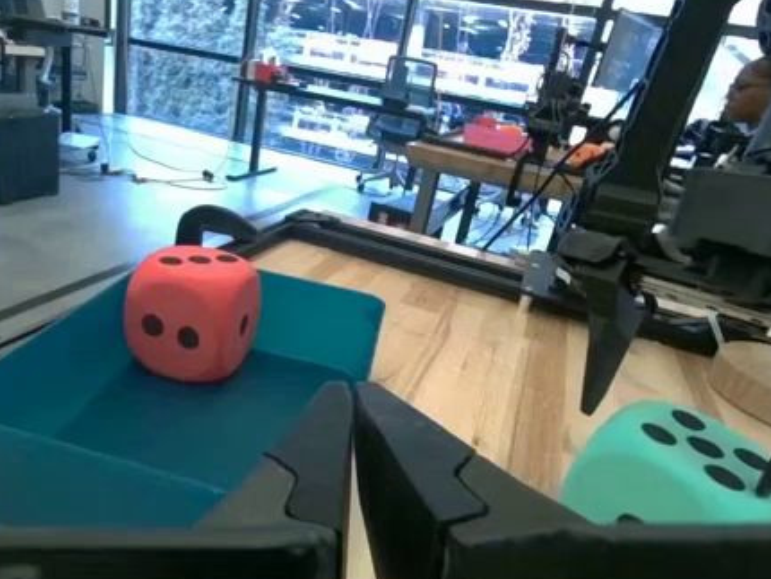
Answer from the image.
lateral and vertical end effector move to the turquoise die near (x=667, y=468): right 164 millimetres; down 113 millimetres
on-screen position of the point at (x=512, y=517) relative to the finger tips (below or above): below
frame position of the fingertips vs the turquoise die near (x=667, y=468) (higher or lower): higher
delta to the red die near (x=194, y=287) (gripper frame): left 84 millimetres; down 69 millimetres; forward 276 millimetres
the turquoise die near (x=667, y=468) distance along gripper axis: 136 millimetres
